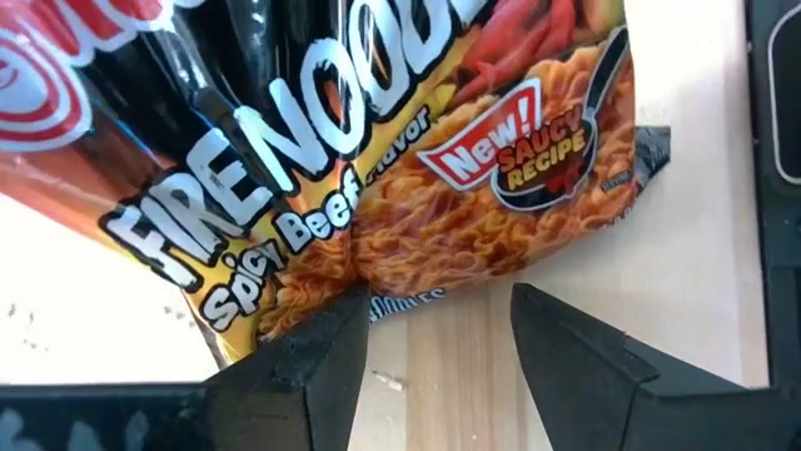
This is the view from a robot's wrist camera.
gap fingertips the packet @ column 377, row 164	0.05 meters
